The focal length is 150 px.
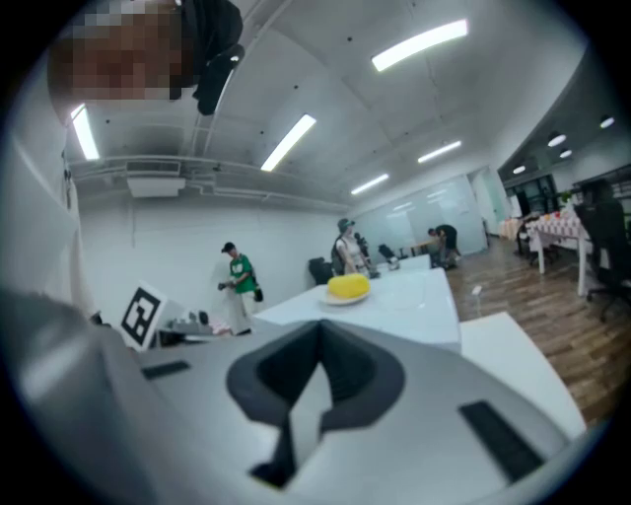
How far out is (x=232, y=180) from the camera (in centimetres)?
297.2

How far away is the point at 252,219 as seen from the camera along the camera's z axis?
3333 mm

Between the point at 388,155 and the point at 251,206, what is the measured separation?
430.6 centimetres

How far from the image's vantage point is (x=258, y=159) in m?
3.10

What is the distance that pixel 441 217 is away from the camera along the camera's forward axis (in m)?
3.83

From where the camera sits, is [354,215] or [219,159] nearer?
[219,159]

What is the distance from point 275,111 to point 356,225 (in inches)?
195.84

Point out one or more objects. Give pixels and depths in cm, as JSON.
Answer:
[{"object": "corn", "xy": [348, 287], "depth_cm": 31.8}]

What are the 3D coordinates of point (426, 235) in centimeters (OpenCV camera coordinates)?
(352.9, -42.2, 424.3)

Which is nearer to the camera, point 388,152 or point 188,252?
point 188,252

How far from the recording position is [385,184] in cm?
503.8

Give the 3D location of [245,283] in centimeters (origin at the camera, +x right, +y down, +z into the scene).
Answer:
(-124.0, 59.7, 231.1)

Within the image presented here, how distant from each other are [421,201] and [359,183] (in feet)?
7.83

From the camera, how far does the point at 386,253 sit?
4610mm

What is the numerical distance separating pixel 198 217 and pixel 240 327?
236.8cm

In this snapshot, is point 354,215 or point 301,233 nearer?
point 301,233

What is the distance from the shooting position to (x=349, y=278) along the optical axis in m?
0.33

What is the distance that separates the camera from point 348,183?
557.4cm
